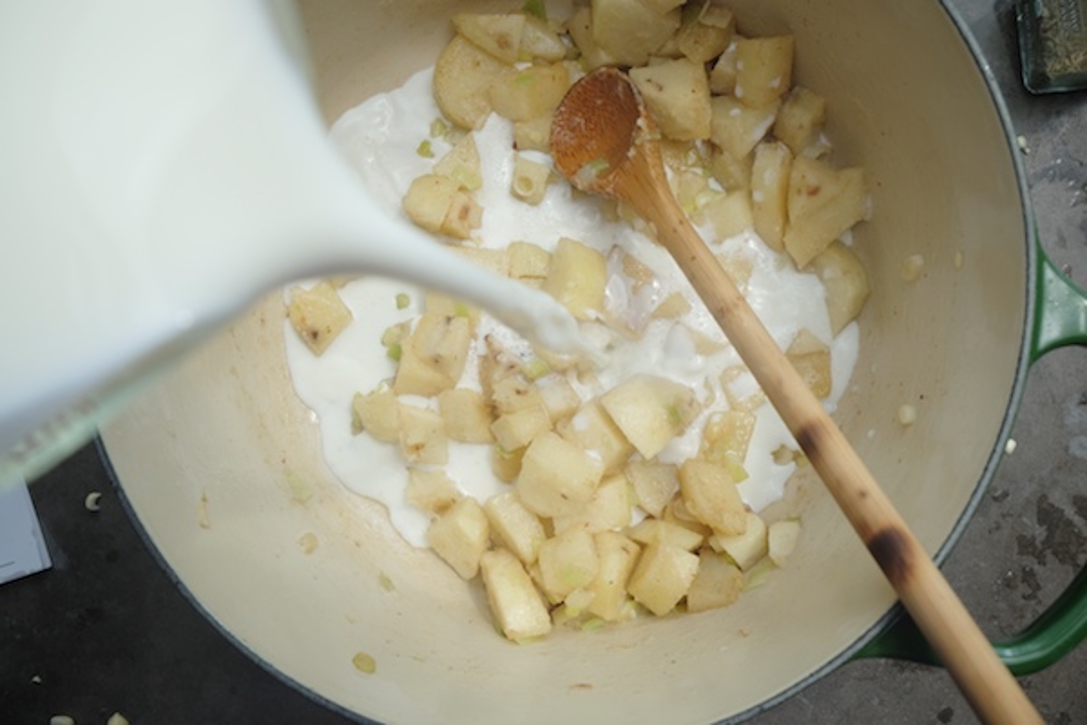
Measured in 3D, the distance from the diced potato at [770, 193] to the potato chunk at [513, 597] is 13.8 cm.
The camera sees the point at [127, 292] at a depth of 33.9 cm.
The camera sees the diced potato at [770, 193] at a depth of 47.2 cm.
